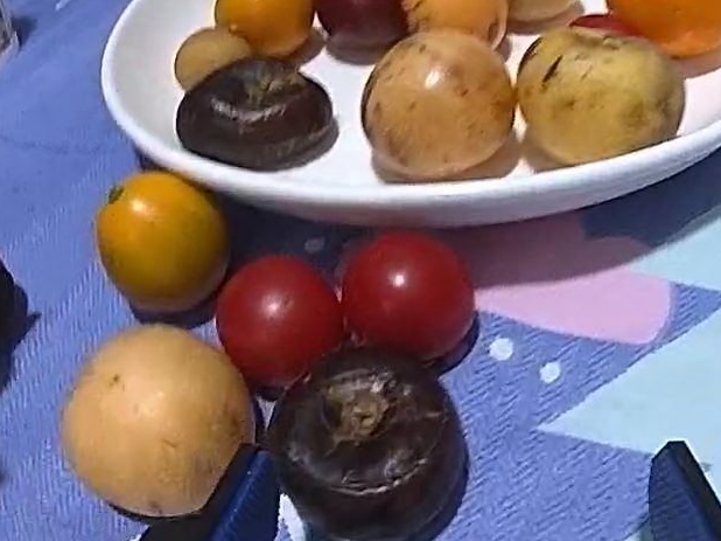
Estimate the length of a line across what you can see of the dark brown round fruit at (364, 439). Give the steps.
True size ≈ 4.3 cm
Endpoints: (316, 366), (428, 537)
Apparent size = √((428 - 316)² + (537 - 366)²) = 204 px
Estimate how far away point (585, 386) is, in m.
0.167
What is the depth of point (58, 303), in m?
0.198
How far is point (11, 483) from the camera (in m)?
0.157
